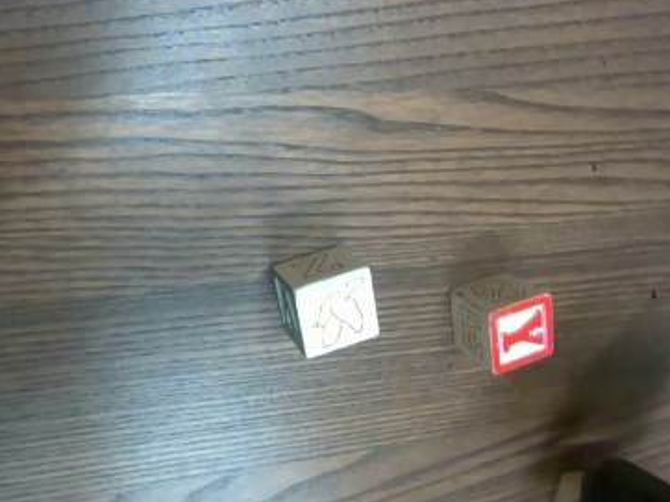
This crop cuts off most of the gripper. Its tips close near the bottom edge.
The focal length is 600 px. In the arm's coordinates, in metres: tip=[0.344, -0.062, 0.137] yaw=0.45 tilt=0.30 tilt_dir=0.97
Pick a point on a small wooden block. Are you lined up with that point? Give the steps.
Small wooden block: pixel (504, 312)
Where the gripper would land: (163, 253)
Gap right in the image ~ 0.133 m
Gap up in the image ~ -0.025 m
Image right, in the arm's axes = (cos(yaw), sin(yaw)) = (cos(0.45), sin(0.45)) = (0.900, 0.435)
Image up, in the arm's axes = (-sin(yaw), cos(yaw)) = (-0.435, 0.900)
Move = gap right * image right + gap up * image up = 0.133 * (0.900, 0.435) + (-0.025) * (-0.435, 0.900) = (0.131, 0.035) m
Target = tip + move = (0.344, -0.062) + (0.131, 0.035) = (0.475, -0.027) m
Distance to move = sqrt(0.131**2 + 0.035**2) = 0.136 m
Lined up (within 0.02 m)? 0.136 >= 0.02, so no
